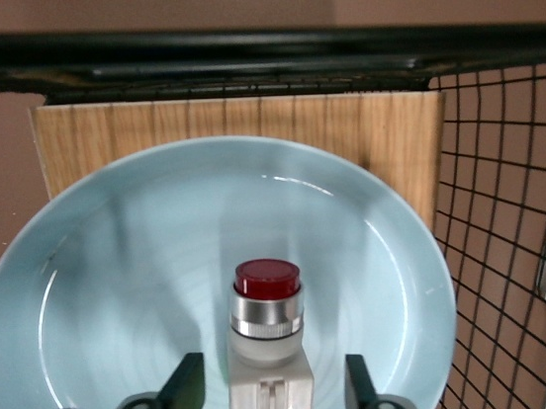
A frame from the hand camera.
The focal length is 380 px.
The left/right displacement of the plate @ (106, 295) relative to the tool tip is 63 millimeters to the left.
